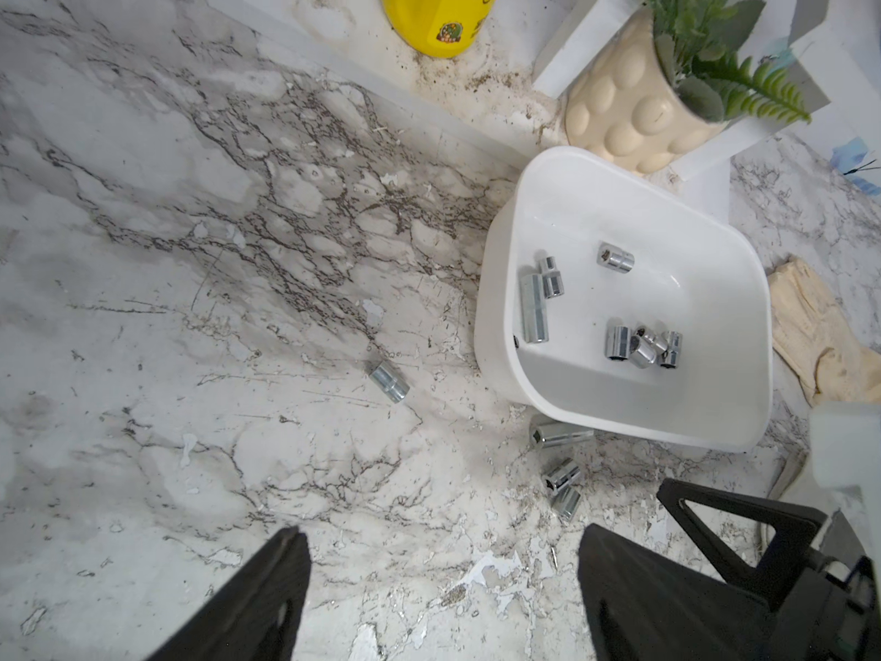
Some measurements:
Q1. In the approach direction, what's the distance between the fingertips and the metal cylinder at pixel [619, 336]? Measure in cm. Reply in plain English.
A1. The along-axis distance from the fingertips to the metal cylinder at pixel [619, 336] works out to 21.1 cm.

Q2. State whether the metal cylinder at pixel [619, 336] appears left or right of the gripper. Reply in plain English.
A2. With respect to the fingers, the metal cylinder at pixel [619, 336] is located on the right.

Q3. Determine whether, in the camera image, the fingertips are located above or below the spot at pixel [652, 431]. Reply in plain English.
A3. In the camera image, the fingertips are below the spot at pixel [652, 431].

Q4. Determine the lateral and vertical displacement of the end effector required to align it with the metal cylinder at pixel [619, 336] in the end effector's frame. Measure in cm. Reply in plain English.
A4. Aligning the claw with the metal cylinder at pixel [619, 336] in gripper coordinates takes 14.6 cm to the right and 4.9 cm down.

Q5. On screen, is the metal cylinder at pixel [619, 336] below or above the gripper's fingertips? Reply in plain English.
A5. The metal cylinder at pixel [619, 336] appears above the gripper's fingertips in the image.

